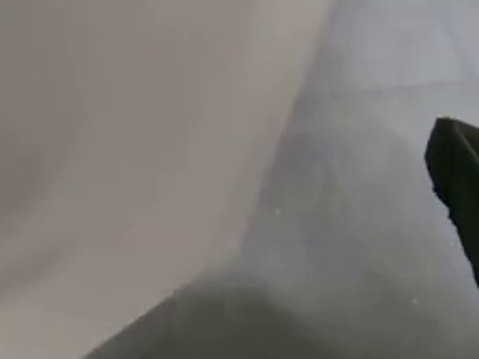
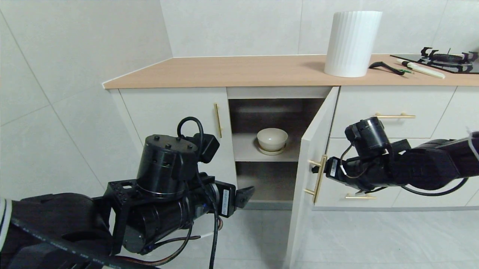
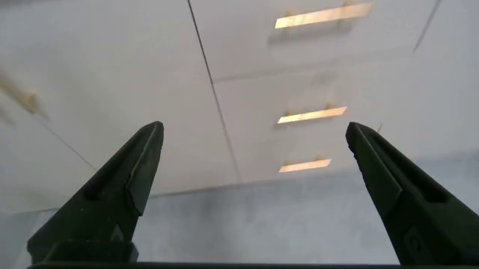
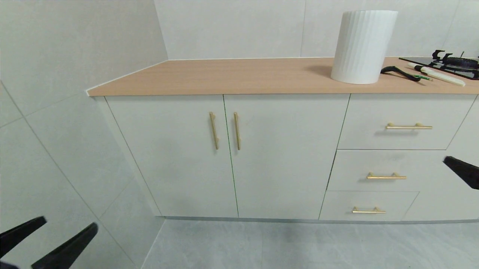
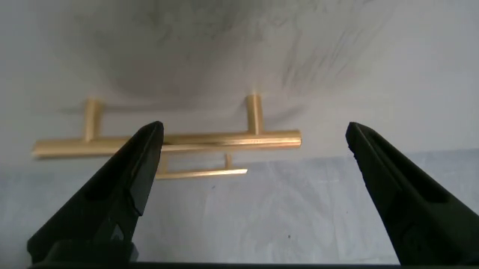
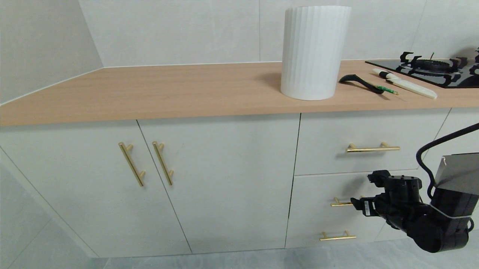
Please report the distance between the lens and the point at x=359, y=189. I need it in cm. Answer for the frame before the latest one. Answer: 61.7 centimeters
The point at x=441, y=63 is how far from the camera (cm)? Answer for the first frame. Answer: 67.5 centimeters
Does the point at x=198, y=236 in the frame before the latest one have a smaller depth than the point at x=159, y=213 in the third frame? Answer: Yes
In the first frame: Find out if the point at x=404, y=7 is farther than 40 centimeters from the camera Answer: Yes
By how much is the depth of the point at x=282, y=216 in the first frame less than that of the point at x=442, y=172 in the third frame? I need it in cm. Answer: 11.2 centimeters
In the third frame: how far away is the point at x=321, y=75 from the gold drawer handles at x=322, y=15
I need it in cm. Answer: 13.9 centimeters
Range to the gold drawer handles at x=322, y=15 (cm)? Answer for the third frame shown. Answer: 41.5 centimeters
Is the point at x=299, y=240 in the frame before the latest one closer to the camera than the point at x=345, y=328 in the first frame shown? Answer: Yes
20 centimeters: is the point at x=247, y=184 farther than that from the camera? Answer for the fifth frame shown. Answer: Yes
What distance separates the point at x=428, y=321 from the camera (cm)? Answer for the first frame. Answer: 69.6 centimeters
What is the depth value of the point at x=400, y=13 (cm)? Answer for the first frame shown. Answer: 68.0 centimeters
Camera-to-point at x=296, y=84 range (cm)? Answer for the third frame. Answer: 53.7 centimeters
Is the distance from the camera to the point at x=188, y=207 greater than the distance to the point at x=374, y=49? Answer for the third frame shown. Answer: Yes
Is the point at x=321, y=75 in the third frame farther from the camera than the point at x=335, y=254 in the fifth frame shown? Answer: No
